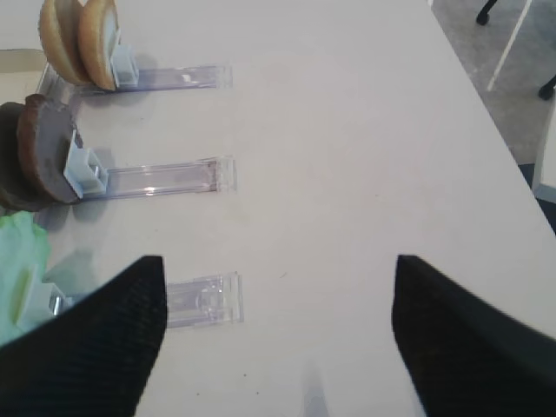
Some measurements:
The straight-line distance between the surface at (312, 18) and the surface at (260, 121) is 206 mm.
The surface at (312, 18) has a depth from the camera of 566 mm.
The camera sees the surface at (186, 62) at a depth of 509 mm.
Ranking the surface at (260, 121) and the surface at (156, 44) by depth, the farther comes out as the surface at (156, 44).
